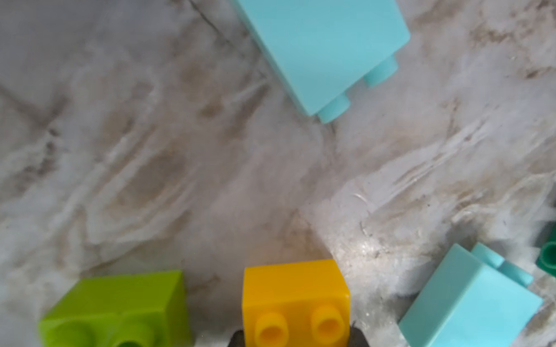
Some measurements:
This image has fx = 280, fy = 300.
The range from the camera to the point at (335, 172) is 0.091 m.
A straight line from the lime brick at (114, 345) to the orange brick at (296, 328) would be 0.048 m long.
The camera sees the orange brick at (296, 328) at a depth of 0.081 m.
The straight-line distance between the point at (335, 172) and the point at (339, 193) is 0.007 m.
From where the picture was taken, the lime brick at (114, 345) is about 0.073 m away.
